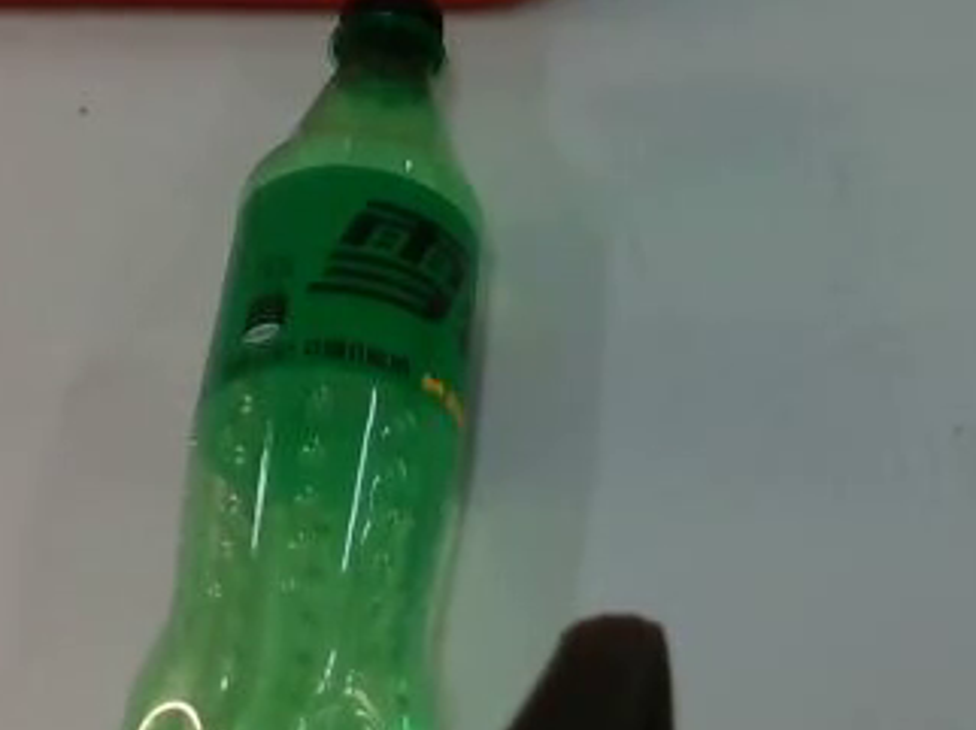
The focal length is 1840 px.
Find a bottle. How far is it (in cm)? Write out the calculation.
Position in the image: (280, 707)
Edge pixels: (197, 413), (461, 472)
Apparent size = √((461 - 197)² + (472 - 413)²) = 271 px
Actual size ≈ 6.0 cm
Distance from the camera = focal length · actual size / apparent size = 1840 · 6.0 / 271 = 40.7 cm
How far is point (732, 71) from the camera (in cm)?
55.3
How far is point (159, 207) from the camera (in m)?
0.524
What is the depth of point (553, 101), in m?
0.547
